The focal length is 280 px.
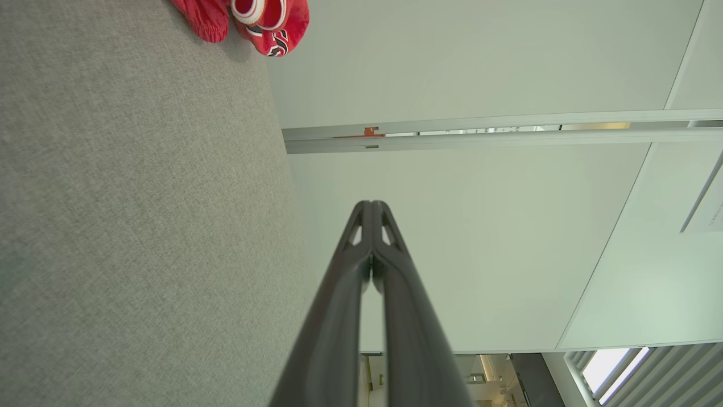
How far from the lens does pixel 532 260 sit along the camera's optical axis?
88.9 cm

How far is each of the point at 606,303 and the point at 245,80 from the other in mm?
1301

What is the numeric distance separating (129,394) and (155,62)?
204 millimetres

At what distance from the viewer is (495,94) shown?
2.111ft

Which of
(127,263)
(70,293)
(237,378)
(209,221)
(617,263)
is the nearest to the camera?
(70,293)

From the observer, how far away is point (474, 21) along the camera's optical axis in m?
0.571

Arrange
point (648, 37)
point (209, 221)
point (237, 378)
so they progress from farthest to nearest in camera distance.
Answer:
point (648, 37) > point (237, 378) > point (209, 221)

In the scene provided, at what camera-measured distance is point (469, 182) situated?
766mm

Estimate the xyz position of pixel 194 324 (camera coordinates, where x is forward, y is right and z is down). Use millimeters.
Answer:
(207, -125, 91)

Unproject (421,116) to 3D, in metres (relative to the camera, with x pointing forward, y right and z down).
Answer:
(0.682, 0.150, -0.218)

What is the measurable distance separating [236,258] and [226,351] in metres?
0.081

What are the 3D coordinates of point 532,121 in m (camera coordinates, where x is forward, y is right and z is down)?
(0.668, 0.423, -0.203)

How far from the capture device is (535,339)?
1085mm

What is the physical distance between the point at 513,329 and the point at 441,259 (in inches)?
18.55

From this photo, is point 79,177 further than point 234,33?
No

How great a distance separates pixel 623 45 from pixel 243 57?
77.8 cm

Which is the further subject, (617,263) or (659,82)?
(617,263)

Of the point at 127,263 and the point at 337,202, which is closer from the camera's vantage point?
the point at 127,263

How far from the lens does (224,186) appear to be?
0.244 meters

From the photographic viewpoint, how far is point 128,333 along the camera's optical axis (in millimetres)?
155

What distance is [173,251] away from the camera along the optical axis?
0.613ft

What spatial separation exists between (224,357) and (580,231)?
978 millimetres

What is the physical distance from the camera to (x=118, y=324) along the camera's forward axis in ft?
0.488
